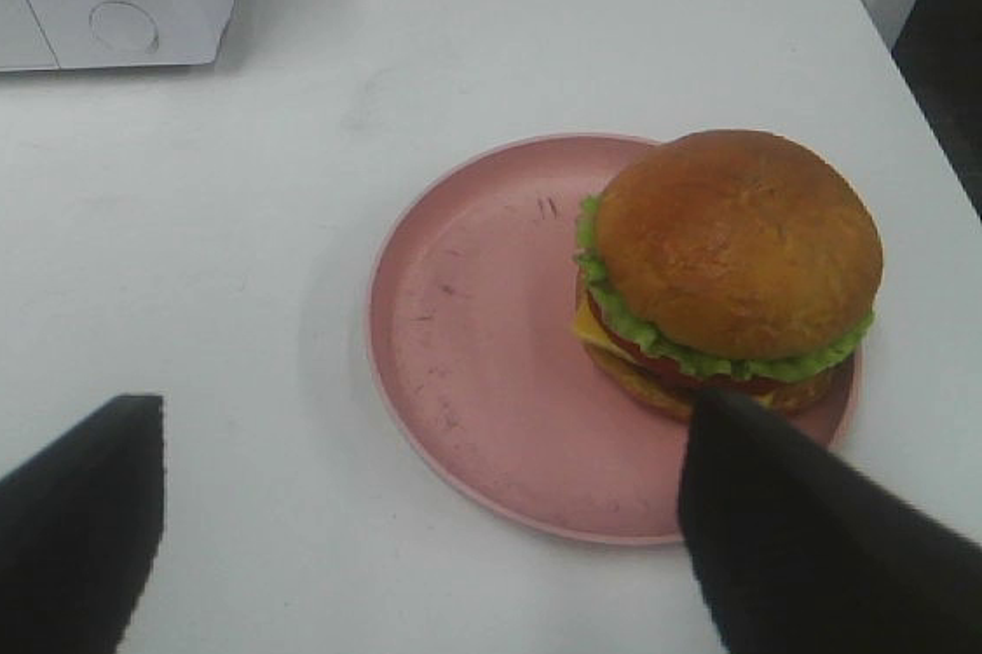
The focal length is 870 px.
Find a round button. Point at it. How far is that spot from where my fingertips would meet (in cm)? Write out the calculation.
Where the fingertips would meet: at (425, 454), depth ≈ 12.0 cm
Round button: at (122, 27), depth ≈ 49.2 cm
Forward = object depth - fingertip depth = 49.2 - 12.0 = 37.2 cm
Right of the fingertips ≈ -16.9 cm
Down from the fingertips ≈ -14.4 cm
Distance = √(forward² + right² + down²) = √(37.2² + (-16.9)² + (-14.4)²) = 43.3 cm
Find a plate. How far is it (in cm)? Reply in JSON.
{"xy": [491, 388], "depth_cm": 38.7}
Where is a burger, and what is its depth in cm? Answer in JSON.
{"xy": [728, 260], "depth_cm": 31.8}
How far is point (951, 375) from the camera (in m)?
0.386
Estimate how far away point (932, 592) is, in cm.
7.1
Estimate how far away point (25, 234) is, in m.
0.460
